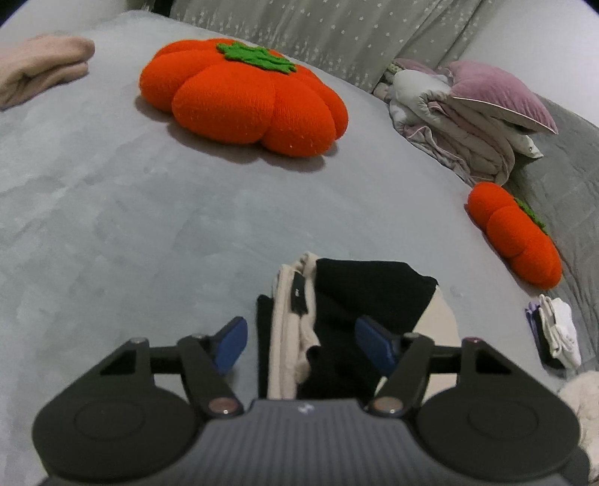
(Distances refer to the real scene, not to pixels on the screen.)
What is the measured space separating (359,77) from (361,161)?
1942 millimetres

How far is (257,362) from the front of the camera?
0.200m

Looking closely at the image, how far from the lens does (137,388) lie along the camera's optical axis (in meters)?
0.059

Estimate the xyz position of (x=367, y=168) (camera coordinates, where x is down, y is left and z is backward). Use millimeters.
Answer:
(-178, -123, -526)

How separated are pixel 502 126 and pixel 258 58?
90.0 cm

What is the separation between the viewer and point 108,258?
18.8cm

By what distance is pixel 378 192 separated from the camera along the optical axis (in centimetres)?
47.7

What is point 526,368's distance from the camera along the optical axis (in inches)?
14.46

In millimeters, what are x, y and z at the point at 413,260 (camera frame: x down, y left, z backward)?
(3, -160, -392)

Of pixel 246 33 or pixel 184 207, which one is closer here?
pixel 184 207

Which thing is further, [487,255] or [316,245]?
[487,255]

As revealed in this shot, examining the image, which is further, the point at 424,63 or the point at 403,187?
the point at 424,63

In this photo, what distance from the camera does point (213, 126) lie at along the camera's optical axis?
312 millimetres

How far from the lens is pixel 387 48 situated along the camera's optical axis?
67.21 inches

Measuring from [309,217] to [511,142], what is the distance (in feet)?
3.332

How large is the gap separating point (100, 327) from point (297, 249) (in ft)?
0.675

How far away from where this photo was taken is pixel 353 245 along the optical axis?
34.5 cm

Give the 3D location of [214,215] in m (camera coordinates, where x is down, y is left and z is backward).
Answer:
(-0.043, 0.093, -0.272)

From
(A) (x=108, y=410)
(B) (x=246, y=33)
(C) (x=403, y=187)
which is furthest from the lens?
(B) (x=246, y=33)

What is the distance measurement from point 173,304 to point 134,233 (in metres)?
0.079

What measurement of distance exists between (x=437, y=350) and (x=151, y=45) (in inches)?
36.90

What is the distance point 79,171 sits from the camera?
0.712 ft

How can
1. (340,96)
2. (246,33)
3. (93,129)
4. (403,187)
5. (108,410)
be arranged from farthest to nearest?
(246,33)
(340,96)
(403,187)
(93,129)
(108,410)
